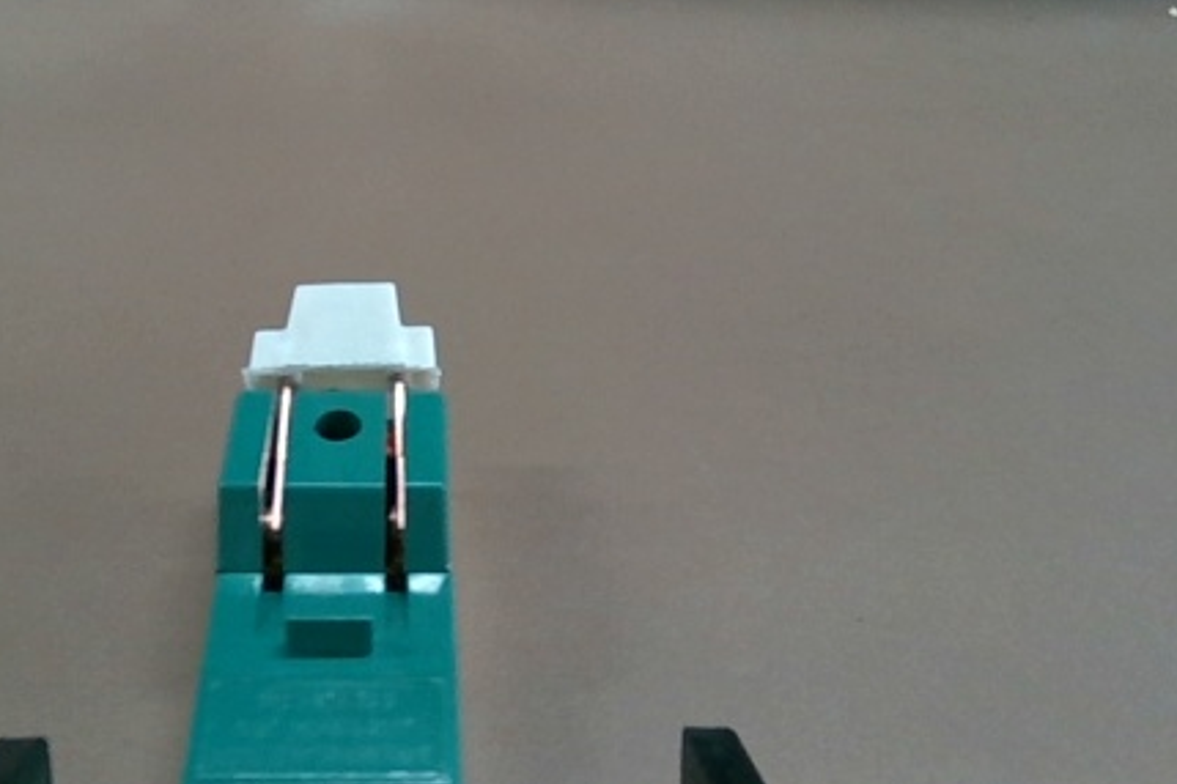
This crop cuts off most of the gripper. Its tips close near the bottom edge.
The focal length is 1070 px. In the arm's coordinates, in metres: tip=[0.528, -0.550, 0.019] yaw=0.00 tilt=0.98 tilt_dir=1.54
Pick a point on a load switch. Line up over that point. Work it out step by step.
Load switch: pixel (330, 766)
Where the gripper would land: (372, 756)
Error right in the picture ≈ -0.006 m
Error up in the picture ≈ -0.002 m
Picture right, in the arm's axes = (cos(yaw), sin(yaw)) = (cos(0.00), sin(0.00)) = (1.000, 0.000)
Picture up, in the arm's axes = (-sin(yaw), cos(yaw)) = (0.000, 1.000)
Move = error right * picture right + error up * picture up = -0.006 * (1.000, 0.000) + (-0.002) * (0.000, 1.000) = (-0.006, -0.002) m
Goal = tip + move = (0.528, -0.550) + (-0.006, -0.002) = (0.522, -0.552) m
Length of the move = sqrt((-0.006)^2 + (-0.002)^2) = 0.006 m
Lined up before the move (within 0.02 m)? 0.006 < 0.02, so yes
